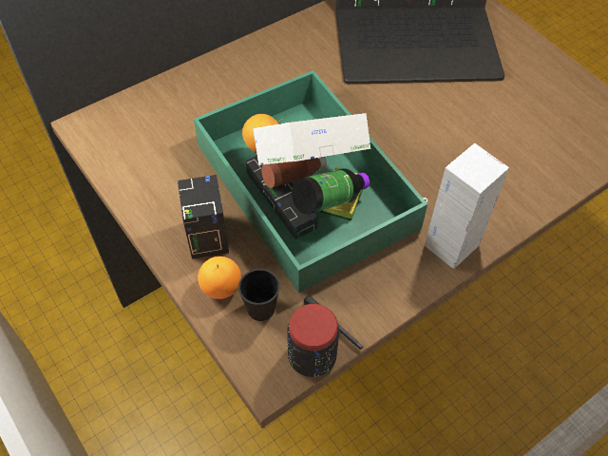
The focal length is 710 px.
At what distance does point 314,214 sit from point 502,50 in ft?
2.084

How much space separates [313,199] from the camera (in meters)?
1.180

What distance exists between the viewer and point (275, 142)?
1171 millimetres

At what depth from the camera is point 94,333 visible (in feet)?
6.556

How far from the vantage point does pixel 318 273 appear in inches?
46.91

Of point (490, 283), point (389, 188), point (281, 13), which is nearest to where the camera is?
point (389, 188)

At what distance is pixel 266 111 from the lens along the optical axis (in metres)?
1.411

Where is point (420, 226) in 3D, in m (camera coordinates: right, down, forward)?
(0.210, -0.003, 1.274)

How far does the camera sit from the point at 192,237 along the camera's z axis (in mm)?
1191

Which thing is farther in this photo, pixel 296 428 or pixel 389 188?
pixel 296 428

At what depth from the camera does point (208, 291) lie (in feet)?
3.810

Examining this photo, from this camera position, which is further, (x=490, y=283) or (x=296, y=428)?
(x=490, y=283)

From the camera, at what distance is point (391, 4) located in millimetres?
1601

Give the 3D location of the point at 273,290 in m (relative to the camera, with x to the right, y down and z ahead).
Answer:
(-0.050, 0.102, 1.165)

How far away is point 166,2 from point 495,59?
27.35 inches

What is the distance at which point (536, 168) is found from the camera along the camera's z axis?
1.365 meters

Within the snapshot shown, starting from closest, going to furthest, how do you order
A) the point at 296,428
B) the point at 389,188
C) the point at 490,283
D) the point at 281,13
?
the point at 389,188
the point at 281,13
the point at 296,428
the point at 490,283

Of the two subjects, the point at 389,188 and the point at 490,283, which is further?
the point at 490,283

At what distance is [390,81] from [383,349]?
0.812 m

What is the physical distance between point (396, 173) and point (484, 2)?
596mm

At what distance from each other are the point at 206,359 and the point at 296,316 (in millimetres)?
958

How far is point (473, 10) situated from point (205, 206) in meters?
0.846

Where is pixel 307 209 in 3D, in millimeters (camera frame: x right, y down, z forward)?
(6, -31, 1195)
